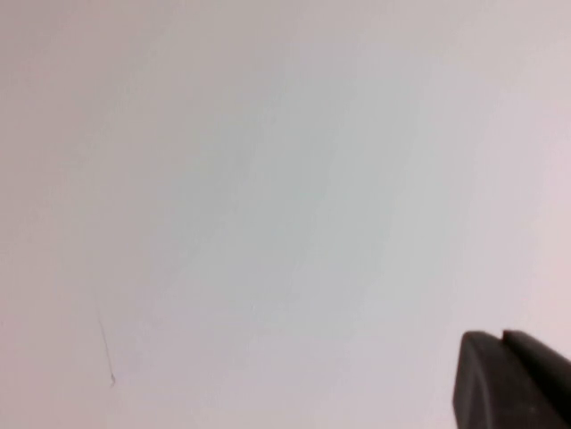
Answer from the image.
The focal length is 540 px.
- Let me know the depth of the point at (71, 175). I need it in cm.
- The point at (71, 175) sits about 37.5cm away.
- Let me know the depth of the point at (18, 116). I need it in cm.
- The point at (18, 116) sits about 36.9cm away.
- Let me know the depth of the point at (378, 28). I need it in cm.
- The point at (378, 28) sits about 36.8cm away.
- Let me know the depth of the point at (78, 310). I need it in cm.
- The point at (78, 310) sits about 38.6cm away.
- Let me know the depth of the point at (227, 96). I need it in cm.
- The point at (227, 96) sits about 37.1cm away.
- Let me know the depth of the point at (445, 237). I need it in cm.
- The point at (445, 237) sits about 38.7cm away.
